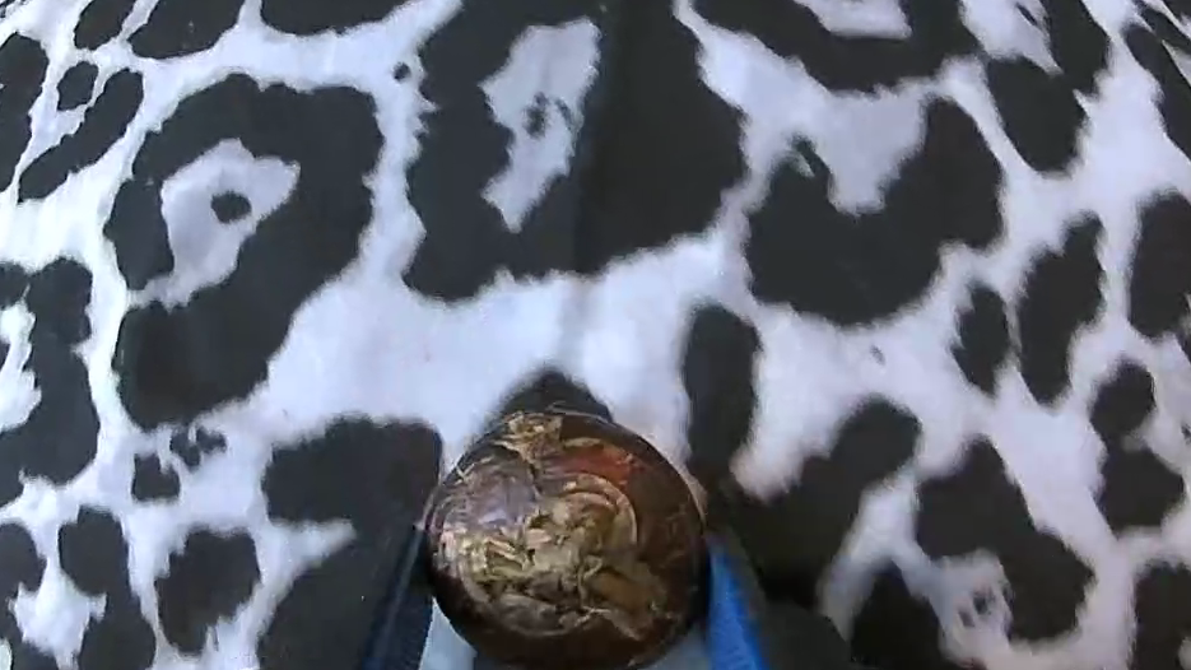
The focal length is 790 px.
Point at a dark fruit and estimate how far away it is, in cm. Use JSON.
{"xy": [562, 530], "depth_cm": 10.5}
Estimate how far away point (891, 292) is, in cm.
13.4
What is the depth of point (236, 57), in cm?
16.4
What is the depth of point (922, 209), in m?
0.135
